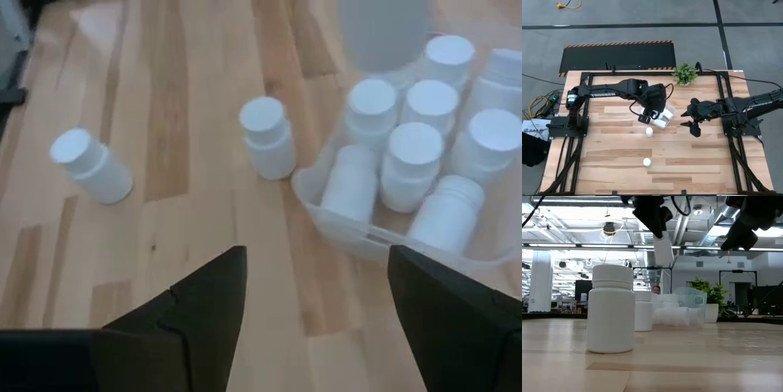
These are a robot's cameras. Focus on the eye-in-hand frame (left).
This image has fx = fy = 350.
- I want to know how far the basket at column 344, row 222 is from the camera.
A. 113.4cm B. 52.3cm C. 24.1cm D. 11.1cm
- C
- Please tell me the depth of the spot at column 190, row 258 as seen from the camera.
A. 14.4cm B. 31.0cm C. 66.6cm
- B
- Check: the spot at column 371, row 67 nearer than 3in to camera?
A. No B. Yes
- A
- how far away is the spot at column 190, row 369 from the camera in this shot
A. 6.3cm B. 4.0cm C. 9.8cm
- A
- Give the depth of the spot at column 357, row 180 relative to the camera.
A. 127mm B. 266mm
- B
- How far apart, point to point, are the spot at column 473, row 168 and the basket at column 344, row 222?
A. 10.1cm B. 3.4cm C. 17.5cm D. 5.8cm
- A
